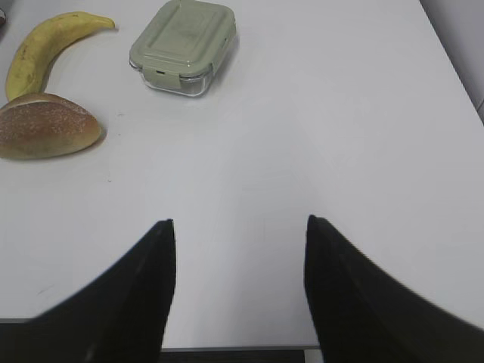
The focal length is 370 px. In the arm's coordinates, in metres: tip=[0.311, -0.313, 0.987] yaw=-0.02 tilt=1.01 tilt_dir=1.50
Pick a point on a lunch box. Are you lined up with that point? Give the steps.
Lunch box: pixel (183, 45)
Spot straight below the gripper: (217, 347)
Offset right in the picture: about -0.047 m
Offset up in the picture: about 0.316 m
Picture right, in the arm's axes = (cos(yaw), sin(yaw)) = (cos(-0.02), sin(-0.02)) = (1.000, -0.020)
Picture up, in the arm's axes = (-sin(yaw), cos(yaw)) = (0.020, 1.000)
Move = offset right * picture right + offset up * picture up = -0.047 * (1.000, -0.020) + 0.316 * (0.020, 1.000) = (-0.041, 0.317) m
Goal = tip + move = (0.311, -0.313) + (-0.041, 0.317) = (0.270, 0.004) m
Length of the move = sqrt((-0.041)^2 + 0.317^2) = 0.320 m
Lined up (within 0.02 m)? 0.320 >= 0.02, so no
